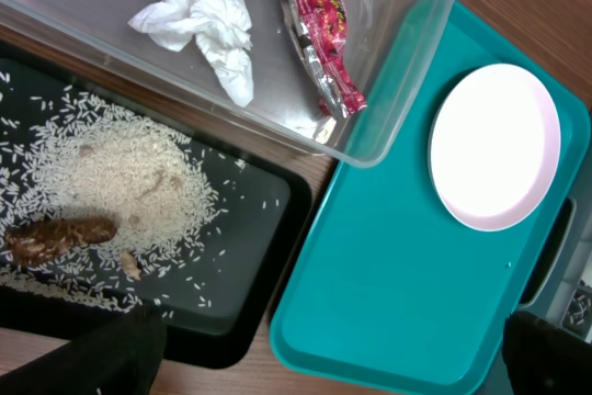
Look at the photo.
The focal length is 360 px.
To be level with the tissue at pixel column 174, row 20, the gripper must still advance 21.3 centimeters.
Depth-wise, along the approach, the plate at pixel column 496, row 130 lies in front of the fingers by 33.6 centimeters.
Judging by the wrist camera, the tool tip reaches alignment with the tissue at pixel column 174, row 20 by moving up.
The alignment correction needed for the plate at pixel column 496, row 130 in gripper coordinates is 18.6 centimeters to the right and 3.8 centimeters down.
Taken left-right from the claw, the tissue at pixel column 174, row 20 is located 11.6 centimeters to the left.
